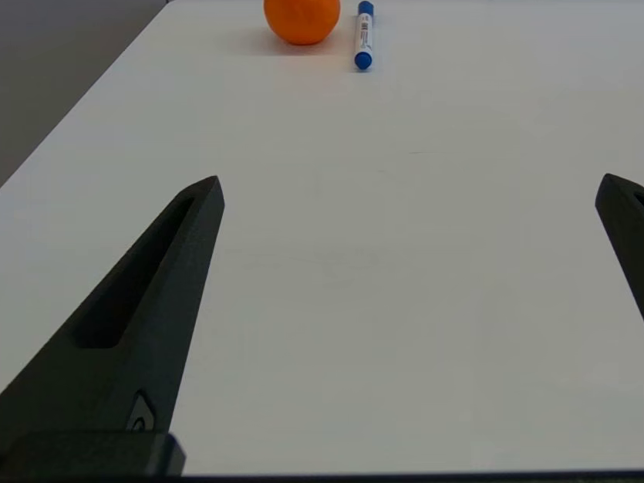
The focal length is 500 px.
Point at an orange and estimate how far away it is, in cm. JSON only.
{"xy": [301, 1], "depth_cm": 45.3}
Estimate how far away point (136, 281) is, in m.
0.09
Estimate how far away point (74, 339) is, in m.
0.07
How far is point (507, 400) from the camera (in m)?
0.21
